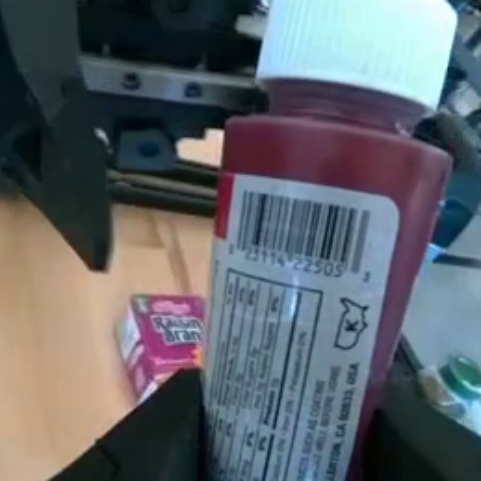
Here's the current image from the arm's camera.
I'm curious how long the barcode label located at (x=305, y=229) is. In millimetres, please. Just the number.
17
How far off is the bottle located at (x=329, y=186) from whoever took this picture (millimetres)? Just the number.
78
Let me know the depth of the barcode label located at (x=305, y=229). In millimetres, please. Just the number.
80
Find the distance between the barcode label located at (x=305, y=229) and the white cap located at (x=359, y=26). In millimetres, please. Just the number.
27
